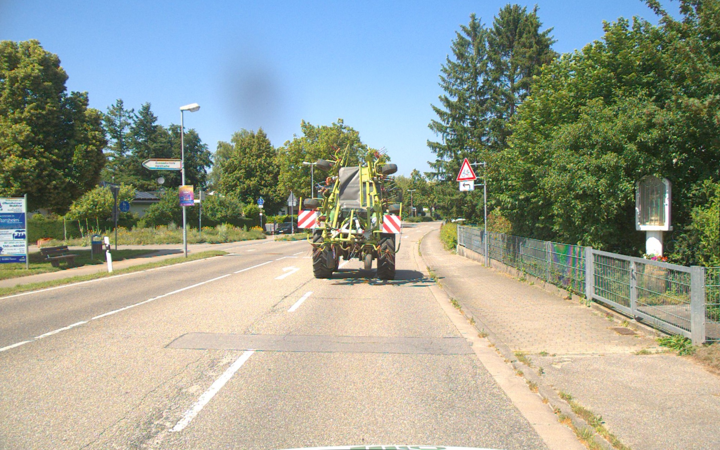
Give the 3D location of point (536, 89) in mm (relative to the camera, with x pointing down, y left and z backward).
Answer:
(-3020, -4116, -14576)

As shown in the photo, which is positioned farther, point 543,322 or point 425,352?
point 543,322

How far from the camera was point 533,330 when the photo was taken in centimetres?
853

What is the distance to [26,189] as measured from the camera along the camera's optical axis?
82.0 ft

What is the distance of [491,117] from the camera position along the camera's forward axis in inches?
2007

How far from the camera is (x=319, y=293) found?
13.6 meters

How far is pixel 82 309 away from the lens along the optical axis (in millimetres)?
10892

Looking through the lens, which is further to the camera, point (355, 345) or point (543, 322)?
point (543, 322)

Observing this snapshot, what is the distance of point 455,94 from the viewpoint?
53.8m

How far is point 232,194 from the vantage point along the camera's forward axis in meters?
75.4

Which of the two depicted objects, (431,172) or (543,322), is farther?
(431,172)

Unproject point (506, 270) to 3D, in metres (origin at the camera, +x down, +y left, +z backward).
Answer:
(1.39, -4.15, -17.82)

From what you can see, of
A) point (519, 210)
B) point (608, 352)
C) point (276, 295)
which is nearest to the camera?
point (608, 352)

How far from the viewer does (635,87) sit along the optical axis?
457 inches

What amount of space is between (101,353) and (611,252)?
9108 millimetres

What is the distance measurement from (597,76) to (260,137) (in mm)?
67477

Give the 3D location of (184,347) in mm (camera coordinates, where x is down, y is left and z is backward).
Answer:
(1501, 2259, -7546)

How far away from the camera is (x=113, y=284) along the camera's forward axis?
49.7 feet

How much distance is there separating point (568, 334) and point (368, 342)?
278cm

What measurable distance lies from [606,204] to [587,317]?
231 centimetres

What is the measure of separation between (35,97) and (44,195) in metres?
4.18

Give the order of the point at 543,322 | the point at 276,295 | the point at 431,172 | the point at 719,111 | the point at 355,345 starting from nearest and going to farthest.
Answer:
1. the point at 355,345
2. the point at 543,322
3. the point at 719,111
4. the point at 276,295
5. the point at 431,172

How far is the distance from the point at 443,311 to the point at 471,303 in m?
1.11
